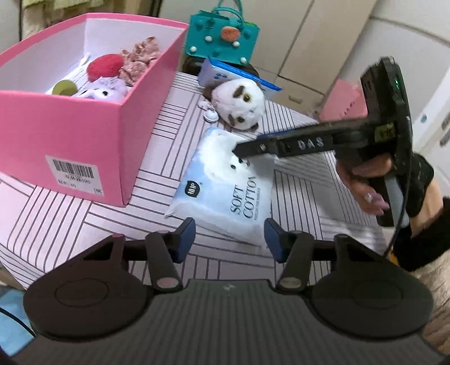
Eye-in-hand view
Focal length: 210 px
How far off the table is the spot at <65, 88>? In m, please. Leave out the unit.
0.037
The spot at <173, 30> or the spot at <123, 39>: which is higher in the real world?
spot at <173, 30>
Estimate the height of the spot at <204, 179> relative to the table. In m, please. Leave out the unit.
0.023
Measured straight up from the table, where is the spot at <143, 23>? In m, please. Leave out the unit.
0.100
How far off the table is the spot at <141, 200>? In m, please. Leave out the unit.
0.000
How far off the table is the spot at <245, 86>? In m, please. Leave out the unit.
0.070
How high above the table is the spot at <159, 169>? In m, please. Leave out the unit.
0.000
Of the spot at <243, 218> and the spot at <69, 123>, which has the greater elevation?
spot at <69, 123>
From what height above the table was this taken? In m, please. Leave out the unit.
0.175
